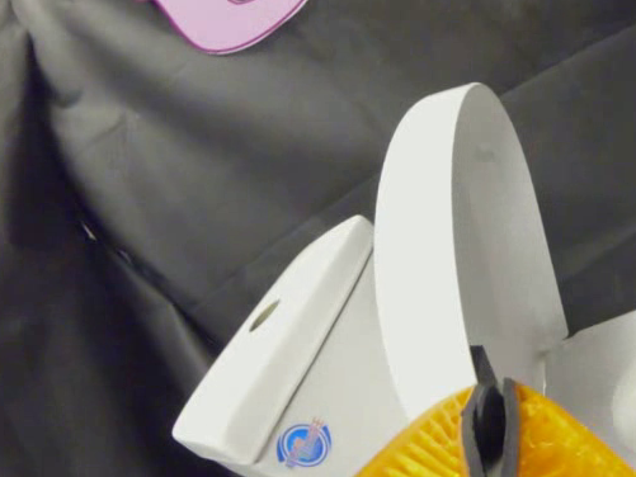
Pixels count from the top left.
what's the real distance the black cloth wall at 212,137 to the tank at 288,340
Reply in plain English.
Looks like 18.3 inches.
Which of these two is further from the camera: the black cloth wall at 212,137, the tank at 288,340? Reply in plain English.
Probably the black cloth wall.
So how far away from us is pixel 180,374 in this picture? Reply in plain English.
About 24.7 inches from the camera.
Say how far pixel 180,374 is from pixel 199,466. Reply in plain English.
Best guess: 6.6 inches.
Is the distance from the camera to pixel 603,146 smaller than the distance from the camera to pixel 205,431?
No.
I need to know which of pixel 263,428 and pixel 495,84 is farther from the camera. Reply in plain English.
The farther one is pixel 495,84.
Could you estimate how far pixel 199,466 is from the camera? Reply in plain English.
Maybe 20.4 inches.
